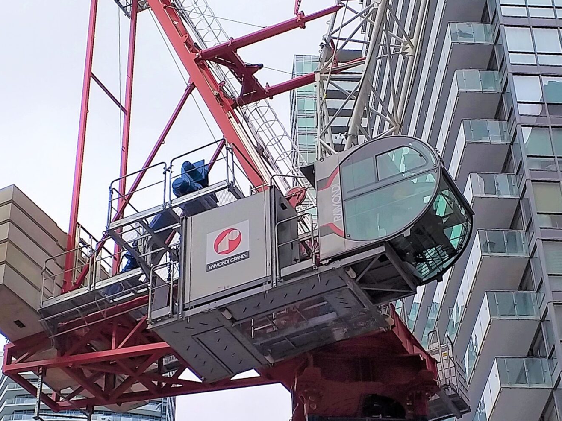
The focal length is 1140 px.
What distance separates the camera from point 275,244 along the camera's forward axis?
25459 millimetres

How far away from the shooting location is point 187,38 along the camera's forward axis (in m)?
37.4

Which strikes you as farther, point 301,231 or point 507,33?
point 507,33

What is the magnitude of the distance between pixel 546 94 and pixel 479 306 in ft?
27.4

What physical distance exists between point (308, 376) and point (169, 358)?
4.92m

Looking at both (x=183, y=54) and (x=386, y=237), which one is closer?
(x=386, y=237)

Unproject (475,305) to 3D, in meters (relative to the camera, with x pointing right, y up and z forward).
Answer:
(7.13, -3.48, 41.90)

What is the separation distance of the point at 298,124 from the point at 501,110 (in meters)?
35.3

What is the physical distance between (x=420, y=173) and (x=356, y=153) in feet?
5.80

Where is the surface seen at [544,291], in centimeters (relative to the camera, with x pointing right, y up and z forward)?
(879, -270, 3796)

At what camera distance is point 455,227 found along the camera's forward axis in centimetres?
2467

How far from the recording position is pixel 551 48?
143 feet

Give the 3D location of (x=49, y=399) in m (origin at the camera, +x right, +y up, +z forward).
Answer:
(-6.31, -5.16, 31.34)

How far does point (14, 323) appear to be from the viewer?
29.9 meters

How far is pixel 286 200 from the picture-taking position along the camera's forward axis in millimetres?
27161

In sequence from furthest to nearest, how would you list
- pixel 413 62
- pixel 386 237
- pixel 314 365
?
pixel 413 62 → pixel 314 365 → pixel 386 237

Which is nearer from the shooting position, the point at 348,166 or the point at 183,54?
the point at 348,166

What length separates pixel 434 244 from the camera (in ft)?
80.6

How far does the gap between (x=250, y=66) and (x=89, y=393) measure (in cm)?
1135

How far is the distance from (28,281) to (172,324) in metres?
5.85

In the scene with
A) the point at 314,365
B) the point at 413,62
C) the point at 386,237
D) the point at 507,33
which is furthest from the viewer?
the point at 507,33

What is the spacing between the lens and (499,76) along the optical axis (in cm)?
4413

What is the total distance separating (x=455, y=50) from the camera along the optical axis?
147ft
